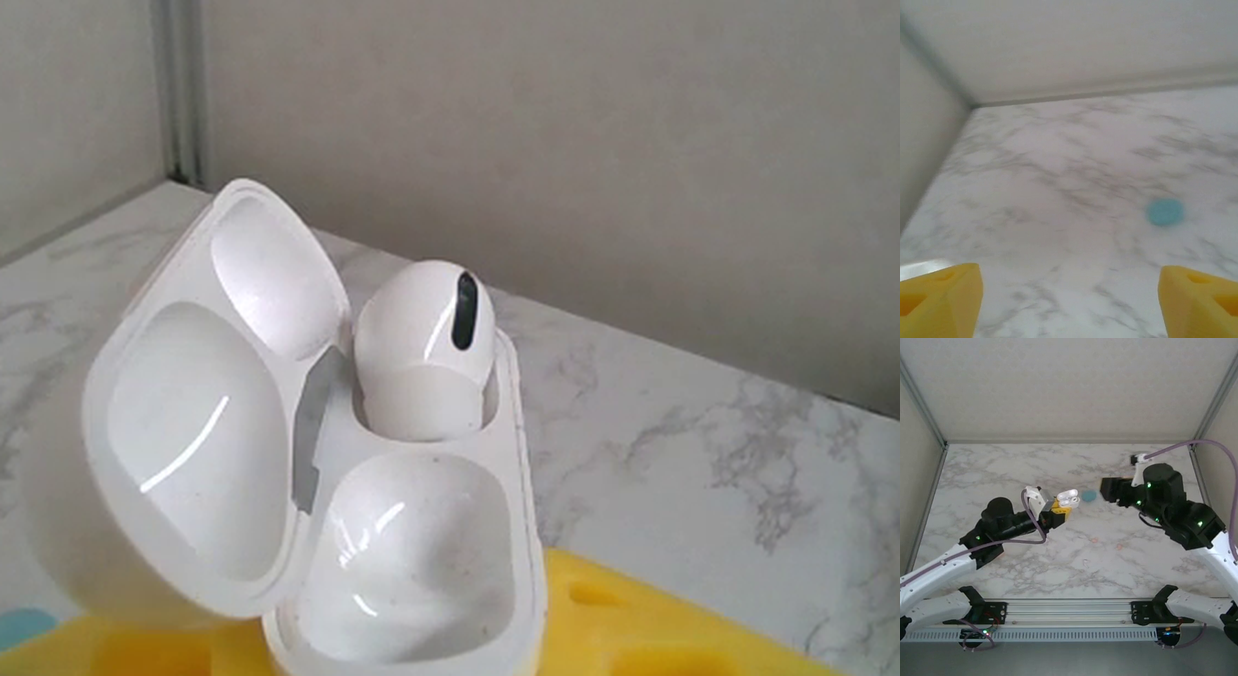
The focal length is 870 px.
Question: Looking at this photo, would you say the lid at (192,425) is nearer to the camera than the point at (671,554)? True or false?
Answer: true

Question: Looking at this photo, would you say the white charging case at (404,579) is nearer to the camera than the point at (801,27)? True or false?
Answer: true

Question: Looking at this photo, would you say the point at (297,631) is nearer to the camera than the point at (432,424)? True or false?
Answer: true

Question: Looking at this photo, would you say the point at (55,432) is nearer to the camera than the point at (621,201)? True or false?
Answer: true

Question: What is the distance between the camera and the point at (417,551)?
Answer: approximately 7.1 centimetres

